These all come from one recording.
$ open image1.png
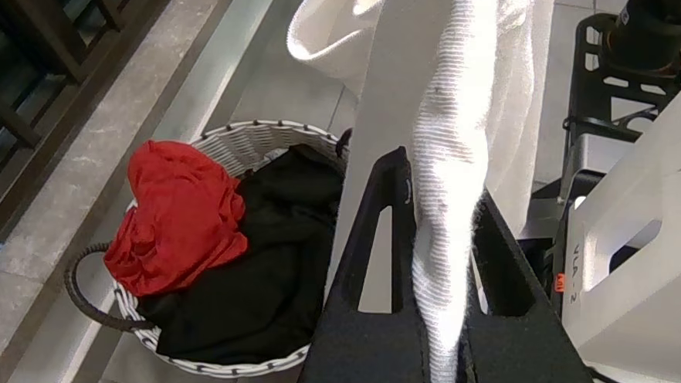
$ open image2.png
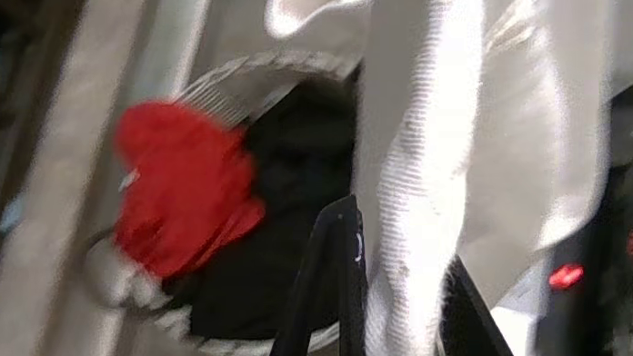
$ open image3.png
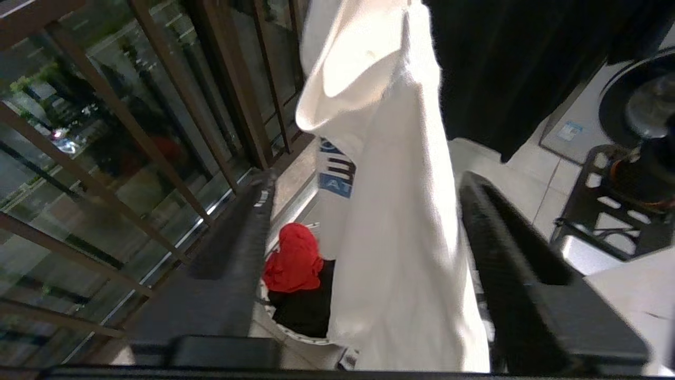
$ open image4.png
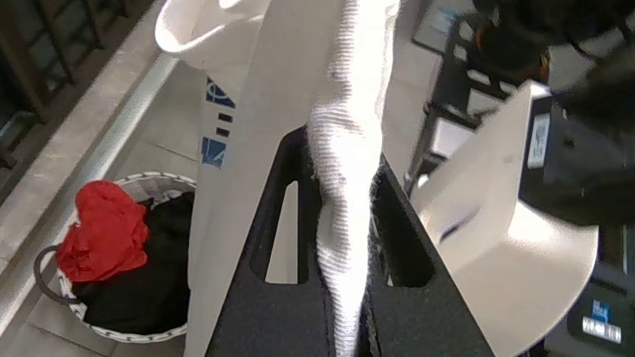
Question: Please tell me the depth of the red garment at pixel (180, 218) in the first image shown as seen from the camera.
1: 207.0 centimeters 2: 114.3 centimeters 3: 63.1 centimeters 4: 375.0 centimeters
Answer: 3: 63.1 centimeters

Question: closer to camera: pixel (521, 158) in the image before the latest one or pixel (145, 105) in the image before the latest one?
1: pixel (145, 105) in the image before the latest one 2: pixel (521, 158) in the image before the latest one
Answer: 1: pixel (145, 105) in the image before the latest one

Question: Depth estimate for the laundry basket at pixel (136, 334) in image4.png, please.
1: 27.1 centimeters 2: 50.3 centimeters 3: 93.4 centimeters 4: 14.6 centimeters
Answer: 3: 93.4 centimeters

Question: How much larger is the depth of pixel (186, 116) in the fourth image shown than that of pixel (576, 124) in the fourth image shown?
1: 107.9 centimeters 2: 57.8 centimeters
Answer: 1: 107.9 centimeters

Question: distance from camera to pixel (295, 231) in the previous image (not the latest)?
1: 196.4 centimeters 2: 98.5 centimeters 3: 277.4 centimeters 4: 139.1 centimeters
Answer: 2: 98.5 centimeters

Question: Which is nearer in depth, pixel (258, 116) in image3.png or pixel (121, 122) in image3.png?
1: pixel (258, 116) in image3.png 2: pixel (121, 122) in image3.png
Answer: 2: pixel (121, 122) in image3.png

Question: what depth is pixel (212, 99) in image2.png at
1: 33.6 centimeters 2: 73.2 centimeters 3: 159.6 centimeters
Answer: 2: 73.2 centimeters

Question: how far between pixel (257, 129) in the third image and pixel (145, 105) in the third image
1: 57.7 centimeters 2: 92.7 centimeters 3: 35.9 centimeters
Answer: 3: 35.9 centimeters

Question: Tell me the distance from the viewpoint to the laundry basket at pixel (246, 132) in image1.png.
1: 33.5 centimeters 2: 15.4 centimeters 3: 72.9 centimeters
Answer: 3: 72.9 centimeters

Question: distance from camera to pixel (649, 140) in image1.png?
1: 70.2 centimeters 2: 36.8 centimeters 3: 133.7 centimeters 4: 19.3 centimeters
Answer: 2: 36.8 centimeters

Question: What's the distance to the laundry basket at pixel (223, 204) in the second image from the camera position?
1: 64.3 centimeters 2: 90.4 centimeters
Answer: 1: 64.3 centimeters

